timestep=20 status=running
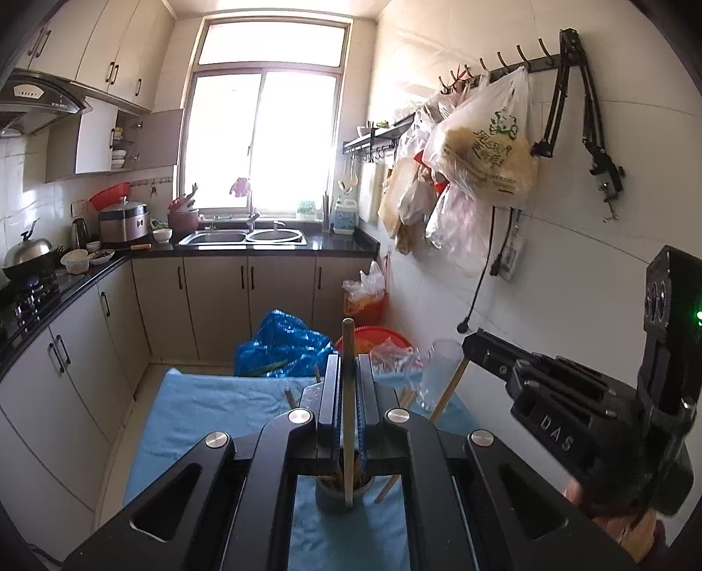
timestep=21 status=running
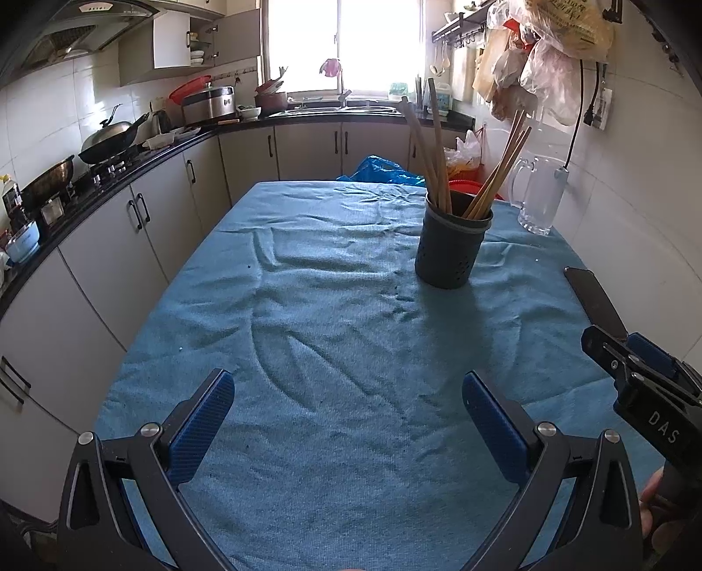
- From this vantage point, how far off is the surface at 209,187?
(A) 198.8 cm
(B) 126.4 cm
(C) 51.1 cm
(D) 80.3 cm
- (B) 126.4 cm
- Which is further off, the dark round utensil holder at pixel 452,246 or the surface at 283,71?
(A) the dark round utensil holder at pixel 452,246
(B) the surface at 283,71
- (B) the surface at 283,71
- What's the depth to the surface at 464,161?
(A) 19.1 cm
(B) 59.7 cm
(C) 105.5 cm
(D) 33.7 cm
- (C) 105.5 cm
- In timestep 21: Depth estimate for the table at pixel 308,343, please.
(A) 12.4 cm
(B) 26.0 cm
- (B) 26.0 cm
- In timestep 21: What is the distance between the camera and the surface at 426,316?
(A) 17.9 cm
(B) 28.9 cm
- (B) 28.9 cm
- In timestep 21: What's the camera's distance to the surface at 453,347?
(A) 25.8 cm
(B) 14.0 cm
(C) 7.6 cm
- (A) 25.8 cm
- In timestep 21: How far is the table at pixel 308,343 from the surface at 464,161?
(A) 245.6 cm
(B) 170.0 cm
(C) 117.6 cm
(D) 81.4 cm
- (C) 117.6 cm
